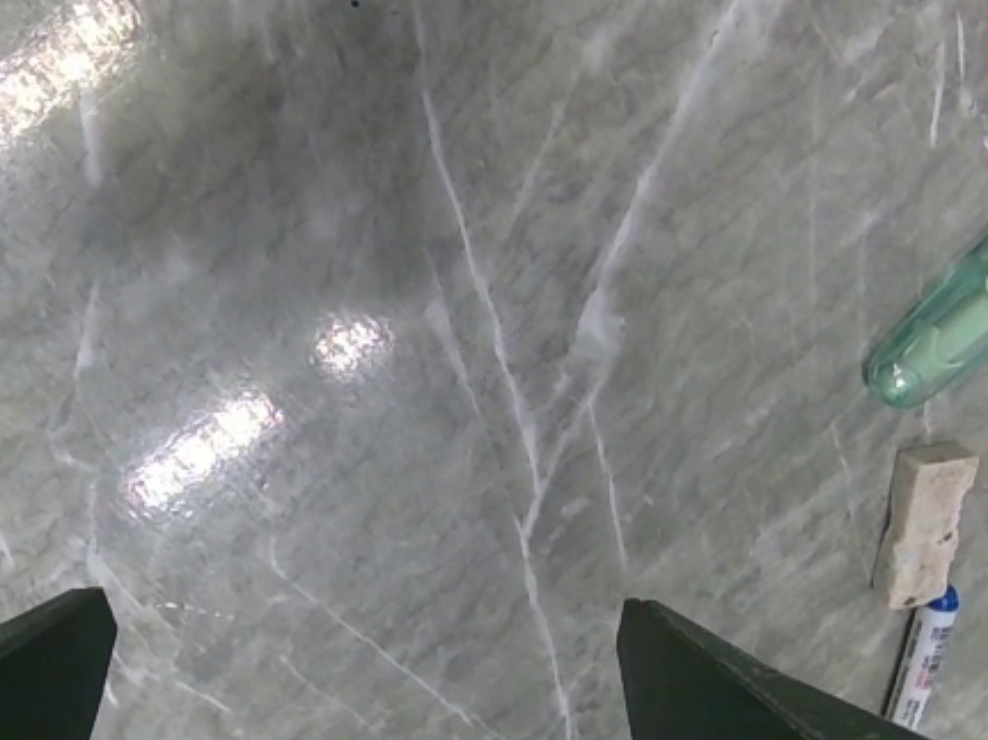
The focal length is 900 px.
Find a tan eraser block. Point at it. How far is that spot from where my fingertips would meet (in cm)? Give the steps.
Where the fingertips would meet: pixel (362, 614), depth: about 14.9 cm
Tan eraser block: pixel (934, 477), depth: about 27.4 cm
Forward = object depth - fingertip depth = 27.4 - 14.9 = 12.5 cm
Right of the fingertips: about 17.1 cm
Down from the fingertips: about -2.7 cm
Straight-line distance = sqrt(forward^2 + right^2 + down^2) = sqrt(12.5^2 + 17.1^2 + (-2.7)^2) = 21.4 cm
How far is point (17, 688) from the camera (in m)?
0.12
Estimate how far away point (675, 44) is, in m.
0.21
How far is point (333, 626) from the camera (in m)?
0.27
